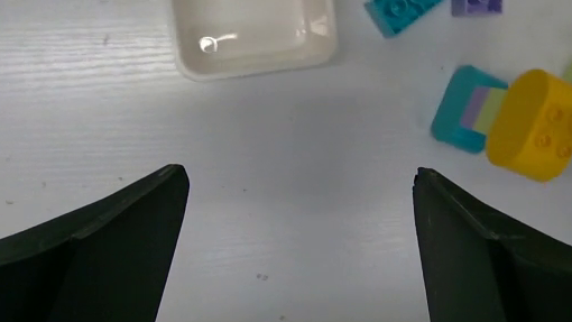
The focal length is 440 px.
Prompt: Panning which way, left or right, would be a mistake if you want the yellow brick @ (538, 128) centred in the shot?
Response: left

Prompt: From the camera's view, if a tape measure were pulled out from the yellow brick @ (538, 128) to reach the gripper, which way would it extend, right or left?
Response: left

